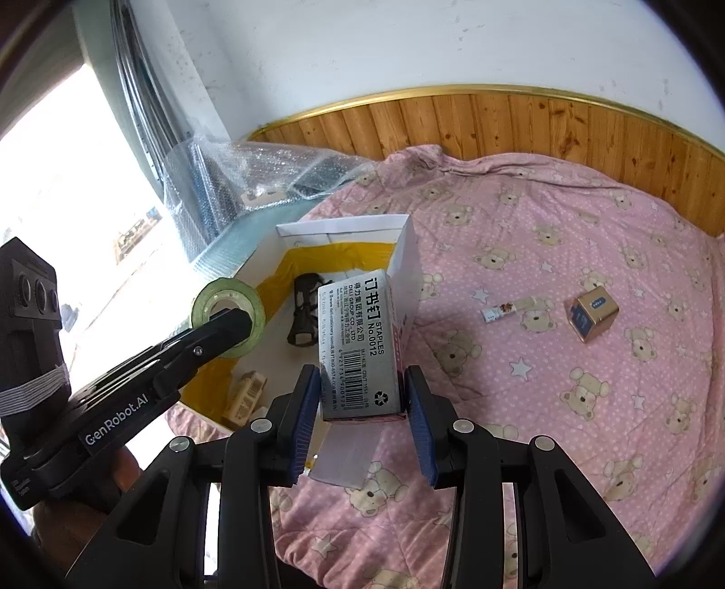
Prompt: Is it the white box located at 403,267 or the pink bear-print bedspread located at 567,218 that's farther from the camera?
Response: The pink bear-print bedspread

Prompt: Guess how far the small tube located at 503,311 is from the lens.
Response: ~331 mm

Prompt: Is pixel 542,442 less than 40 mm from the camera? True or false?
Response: False

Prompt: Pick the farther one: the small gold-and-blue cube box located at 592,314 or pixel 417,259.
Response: Pixel 417,259

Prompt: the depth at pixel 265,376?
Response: ~382 mm

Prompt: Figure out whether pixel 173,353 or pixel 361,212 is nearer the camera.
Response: Pixel 173,353

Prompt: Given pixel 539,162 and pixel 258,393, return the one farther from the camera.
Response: Pixel 539,162

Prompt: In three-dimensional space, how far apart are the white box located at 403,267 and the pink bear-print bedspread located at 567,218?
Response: ~384 mm

